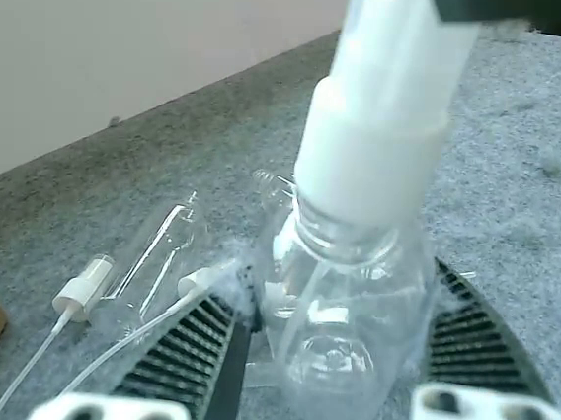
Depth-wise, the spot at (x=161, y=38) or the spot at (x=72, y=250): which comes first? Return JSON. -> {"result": "spot at (x=72, y=250)"}
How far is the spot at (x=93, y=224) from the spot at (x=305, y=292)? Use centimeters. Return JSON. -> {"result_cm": 28}
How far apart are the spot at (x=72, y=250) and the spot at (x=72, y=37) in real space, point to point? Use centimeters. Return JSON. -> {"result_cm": 22}
